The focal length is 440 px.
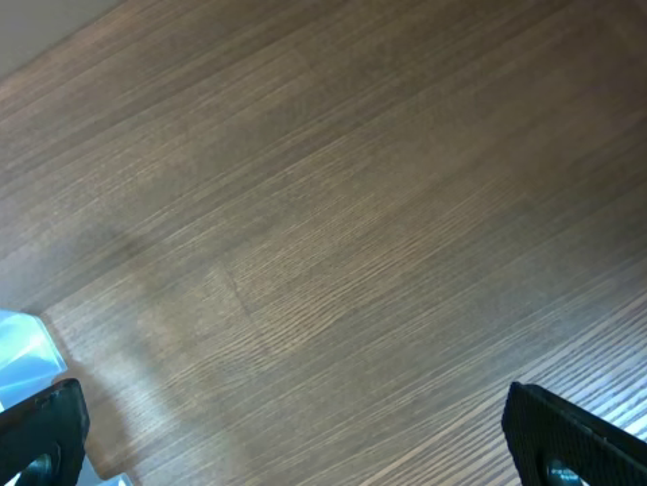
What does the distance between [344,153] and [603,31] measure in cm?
26.9

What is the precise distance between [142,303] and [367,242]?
0.688 feet

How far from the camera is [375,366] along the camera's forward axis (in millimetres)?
371

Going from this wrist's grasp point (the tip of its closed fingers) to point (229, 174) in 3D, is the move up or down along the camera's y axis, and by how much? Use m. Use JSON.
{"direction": "up", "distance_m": 0.098}

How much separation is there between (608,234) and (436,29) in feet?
0.802

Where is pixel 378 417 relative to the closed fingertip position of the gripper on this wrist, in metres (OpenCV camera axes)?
(0.049, 0.110, 0.269)

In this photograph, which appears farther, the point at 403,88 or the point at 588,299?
the point at 403,88

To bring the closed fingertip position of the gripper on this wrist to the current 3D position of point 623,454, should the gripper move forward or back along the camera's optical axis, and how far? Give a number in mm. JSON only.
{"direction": "back", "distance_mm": 30}

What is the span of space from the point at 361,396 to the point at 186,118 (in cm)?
30.3

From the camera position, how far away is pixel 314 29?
1.411 ft

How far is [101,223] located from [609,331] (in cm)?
45.7

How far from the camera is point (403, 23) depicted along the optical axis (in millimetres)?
427

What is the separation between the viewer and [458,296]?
37.9 cm

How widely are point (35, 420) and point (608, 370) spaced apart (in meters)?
0.411

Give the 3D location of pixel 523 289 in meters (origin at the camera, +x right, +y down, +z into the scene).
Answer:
(0.170, 0.040, 0.378)

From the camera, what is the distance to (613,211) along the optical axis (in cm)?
38.6

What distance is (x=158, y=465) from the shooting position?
364mm

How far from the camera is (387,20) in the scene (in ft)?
1.404

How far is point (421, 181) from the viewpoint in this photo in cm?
39.8

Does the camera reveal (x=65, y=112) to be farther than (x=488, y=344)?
Yes

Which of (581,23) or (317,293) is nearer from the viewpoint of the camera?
(317,293)

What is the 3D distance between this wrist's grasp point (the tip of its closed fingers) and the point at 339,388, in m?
0.289

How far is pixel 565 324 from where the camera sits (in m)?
0.371

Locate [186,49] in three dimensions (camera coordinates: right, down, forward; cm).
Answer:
(-13.8, -19.4, 43.2)

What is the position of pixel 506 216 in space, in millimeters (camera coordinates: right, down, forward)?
(160, -23, 389)
